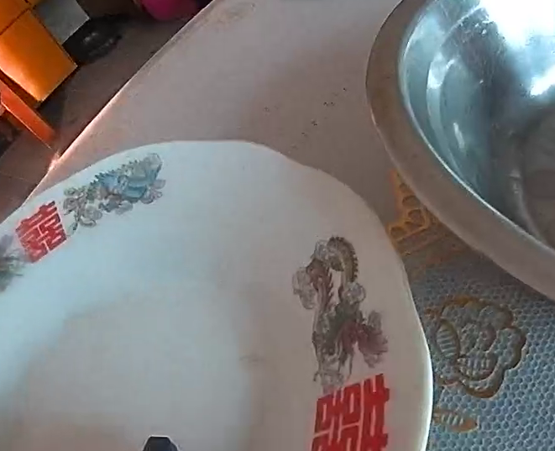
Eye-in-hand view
(1) How far from the spot at pixel column 44, row 232 is the spot at pixel column 71, row 33? Give it in inches.
Solution: 118.7
(2) Distance of the spot at pixel column 97, row 32 from the lens? Give it in inches.
Solution: 105.1
(3) What is the distance between the spot at pixel column 347, row 157 and the spot at pixel column 526, row 327, measured point to point? Give it in inches.
Solution: 3.8
(4) The spot at pixel column 526, row 327 closer than 3 inches to the lens?
Solution: No
(5) Looking at this photo, what's the depth of the spot at pixel column 71, row 33? Give it in inches.
Solution: 107.7
(6) How far is the spot at pixel column 379, row 175 from the spot at pixel column 97, row 32? Give it in inches.
Solution: 114.5
(7) The spot at pixel column 379, row 175 is how far from the camera? Give it in inches.
Solution: 7.3
